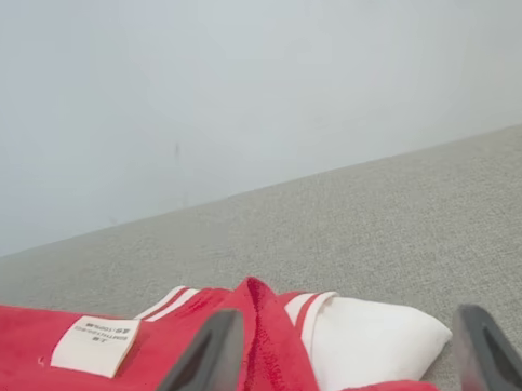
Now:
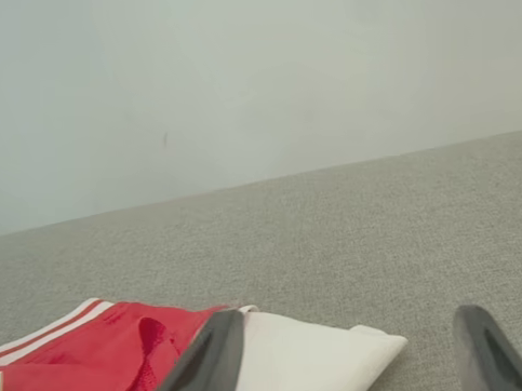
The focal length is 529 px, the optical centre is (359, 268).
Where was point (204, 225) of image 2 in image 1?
[224, 227]
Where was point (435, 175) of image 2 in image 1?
[444, 169]
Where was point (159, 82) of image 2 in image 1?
[170, 95]
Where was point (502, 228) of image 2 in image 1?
[512, 214]
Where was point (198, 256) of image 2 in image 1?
[220, 256]
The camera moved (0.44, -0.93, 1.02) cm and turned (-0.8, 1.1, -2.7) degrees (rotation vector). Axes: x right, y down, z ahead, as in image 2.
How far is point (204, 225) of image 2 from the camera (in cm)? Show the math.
Same point in image 1: (224, 227)
Lens distortion: small
With the camera's turn undone = (224, 227) rotated by (0.8, -1.1, 2.7) degrees = (215, 213)
Disparity in y = 213 - 225 = -12 px
Pixels from centre = 213 - 268 = -55 px
Depth = (focal length * move down - pixels from centre * move ahead) / disparity = (529 * (-0.93) - (-55) * 1.02) / (-12) = (-491.97 - (-56.1)) / (-12) = -435.87 / (-12) = 36.3 cm
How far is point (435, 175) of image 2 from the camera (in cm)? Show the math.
Same point in image 1: (444, 169)
Lens distortion: small
With the camera's turn undone = (444, 169) rotated by (0.8, -1.1, 2.7) degrees = (439, 166)
Disparity in y = 166 - 175 = -9 px, too small to triangulate
Estimated depth ≈ 39.3 cm
